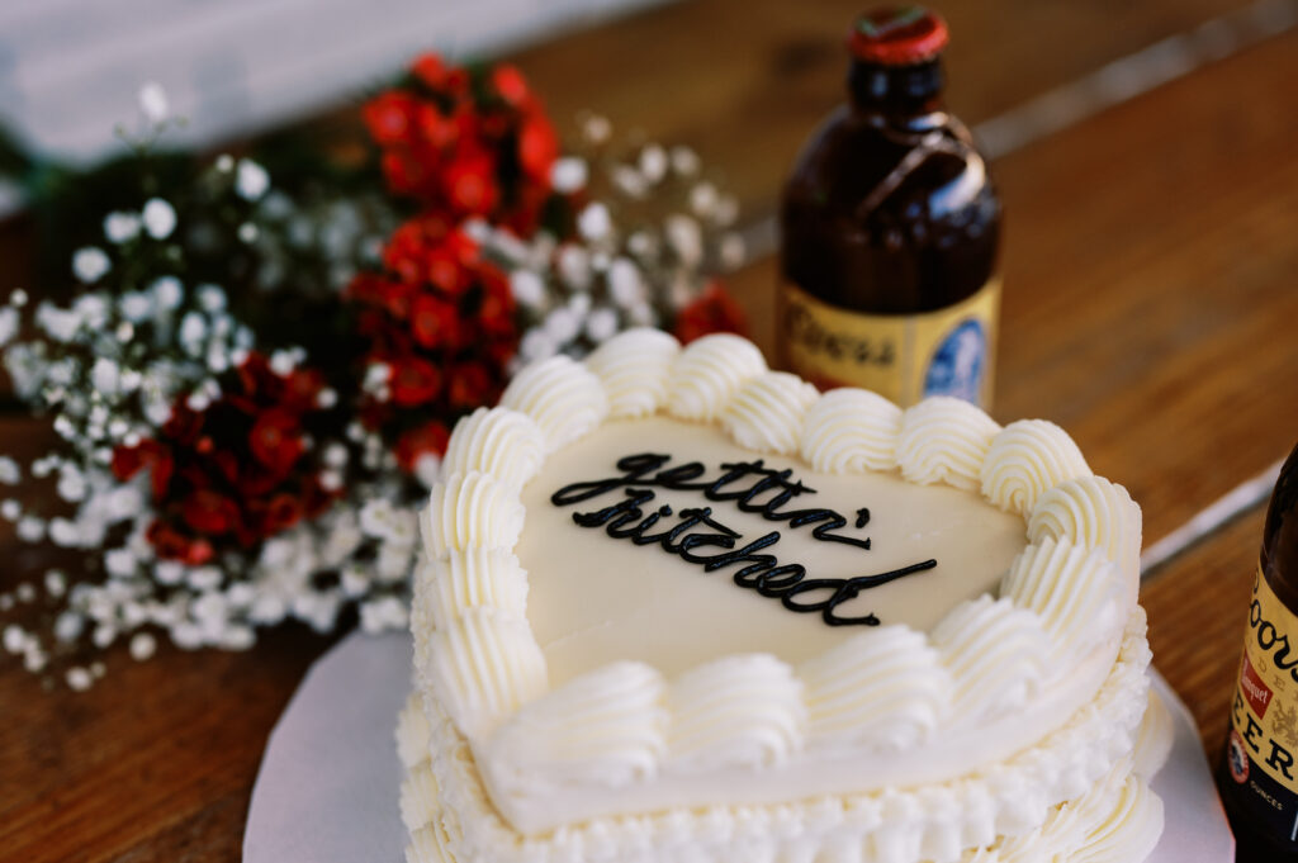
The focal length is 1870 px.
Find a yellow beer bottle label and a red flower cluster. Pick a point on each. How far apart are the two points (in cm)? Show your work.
Yellow beer bottle label: at (894, 345), depth ≈ 56.1 cm
Red flower cluster: at (434, 332), depth ≈ 55.1 cm
Difference across the image ≈ 13.7 cm
Depth difference = 56.1 - 55.1 = 1.0 cm
Distance = sqrt(difference across the image^2 + depth difference^2) = sqrt(13.7^2 + 1.0^2) = 13.7 cm
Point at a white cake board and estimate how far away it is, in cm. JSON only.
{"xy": [361, 773], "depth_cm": 50.9}
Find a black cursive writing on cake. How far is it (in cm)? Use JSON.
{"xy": [724, 539], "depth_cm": 47.2}
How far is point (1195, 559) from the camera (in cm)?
56.7
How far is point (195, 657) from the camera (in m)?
0.561
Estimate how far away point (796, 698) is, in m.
0.424
